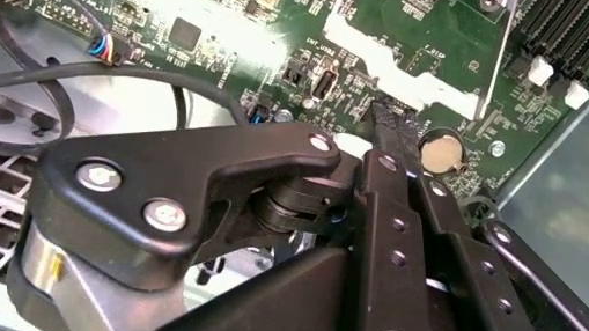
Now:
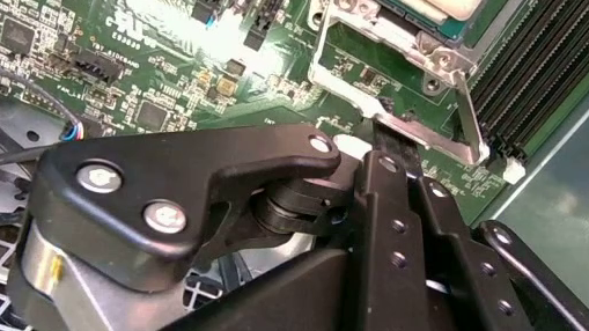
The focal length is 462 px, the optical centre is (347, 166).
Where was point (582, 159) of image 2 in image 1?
out of view
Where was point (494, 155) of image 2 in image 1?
[557, 76]
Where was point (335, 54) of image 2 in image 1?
out of view
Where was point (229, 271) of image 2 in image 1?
hidden
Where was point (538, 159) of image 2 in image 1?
out of view
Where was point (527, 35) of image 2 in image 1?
out of view
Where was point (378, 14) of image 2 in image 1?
out of view
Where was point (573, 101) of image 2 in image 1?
out of view
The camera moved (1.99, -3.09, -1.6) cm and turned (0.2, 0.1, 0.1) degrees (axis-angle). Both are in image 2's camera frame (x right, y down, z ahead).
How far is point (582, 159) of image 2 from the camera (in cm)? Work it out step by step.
Same point in image 1: out of view, so can't triangulate
Depth ≈ 19.3 cm
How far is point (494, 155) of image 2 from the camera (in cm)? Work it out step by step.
Same point in image 1: (557, 76)
Lens distortion: small
Corrected for the turn = (557, 76) rotated by (-0.2, -0.1, -0.1) degrees = (556, 77)
Disparity in y = 77 - 155 = -78 px
Pixels from centre = 77 - 166 = -89 px
Depth = (focal length × move down - pixels from centre × move ahead) / disparity = (462 × (-3.09) - (-89) × (-1.6)) / (-78) = (-1427.58 - 142.4) / (-78) = -1569.98 / (-78) = 20.1 cm
